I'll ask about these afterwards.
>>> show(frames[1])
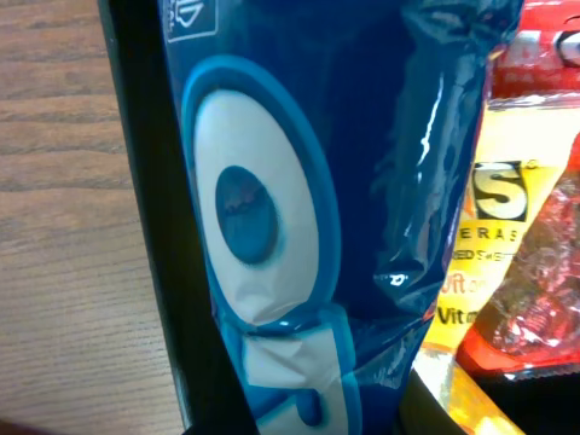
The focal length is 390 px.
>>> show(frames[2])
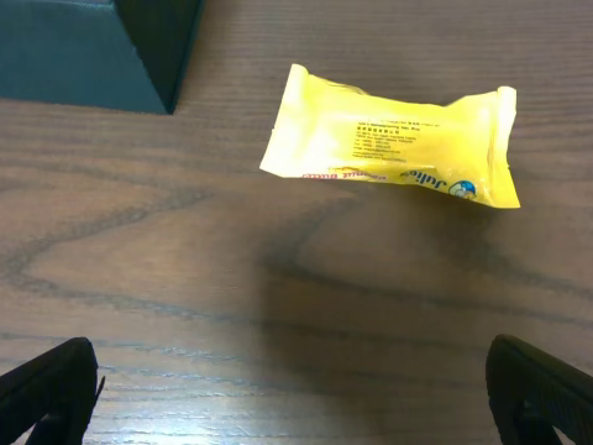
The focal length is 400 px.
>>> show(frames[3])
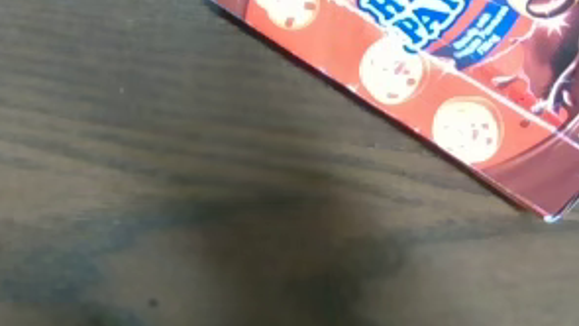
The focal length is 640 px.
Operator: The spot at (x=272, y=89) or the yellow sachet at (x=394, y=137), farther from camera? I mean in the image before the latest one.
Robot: The spot at (x=272, y=89), by depth.
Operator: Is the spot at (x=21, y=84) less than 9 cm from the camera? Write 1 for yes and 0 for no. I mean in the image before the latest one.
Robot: 0
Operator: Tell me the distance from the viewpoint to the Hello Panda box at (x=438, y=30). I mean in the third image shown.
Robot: Somewhere near 21.0 cm.
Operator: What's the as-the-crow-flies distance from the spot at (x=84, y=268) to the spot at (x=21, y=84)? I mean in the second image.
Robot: The distance is about 11.2 cm.
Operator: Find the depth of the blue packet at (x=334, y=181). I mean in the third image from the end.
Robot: About 5.4 cm from the camera.
